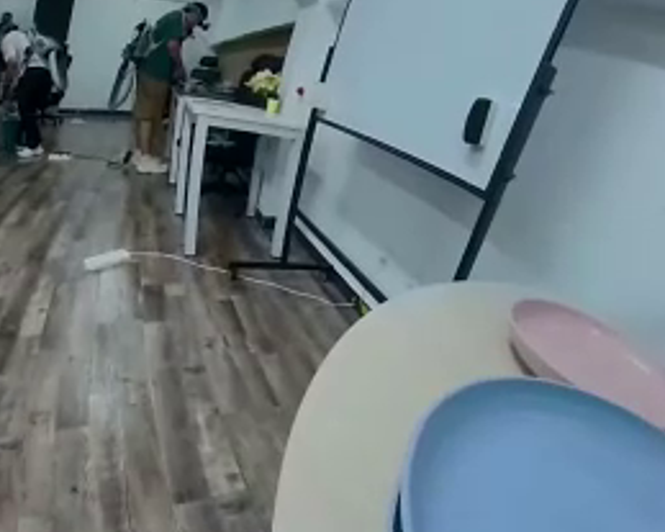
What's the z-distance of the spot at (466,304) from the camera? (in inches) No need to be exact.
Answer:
~18 in
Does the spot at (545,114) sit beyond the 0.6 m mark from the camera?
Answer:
yes
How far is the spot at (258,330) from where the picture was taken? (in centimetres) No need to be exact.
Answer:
~166 cm
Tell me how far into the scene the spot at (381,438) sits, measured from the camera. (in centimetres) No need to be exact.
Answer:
~23 cm
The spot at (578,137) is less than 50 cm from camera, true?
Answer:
no
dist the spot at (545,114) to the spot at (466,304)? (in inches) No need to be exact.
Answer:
~38 in
